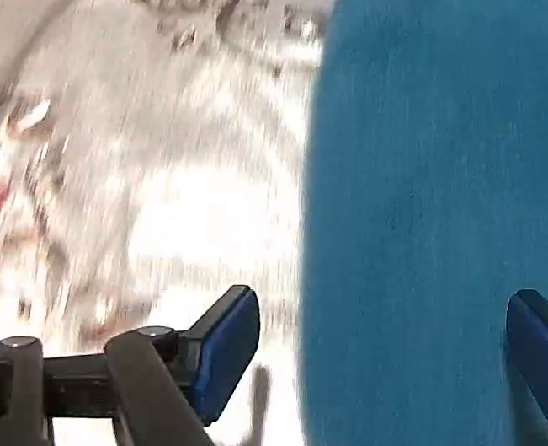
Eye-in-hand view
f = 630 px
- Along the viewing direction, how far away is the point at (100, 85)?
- It's 10.3 inches away.
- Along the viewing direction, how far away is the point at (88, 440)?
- It's 6.8 inches away.
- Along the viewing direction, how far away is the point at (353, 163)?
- It's 8.0 inches away.
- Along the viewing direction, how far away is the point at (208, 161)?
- It's 9.2 inches away.
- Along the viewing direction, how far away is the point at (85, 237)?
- It's 8.6 inches away.
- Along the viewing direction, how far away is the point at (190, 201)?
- It's 8.8 inches away.
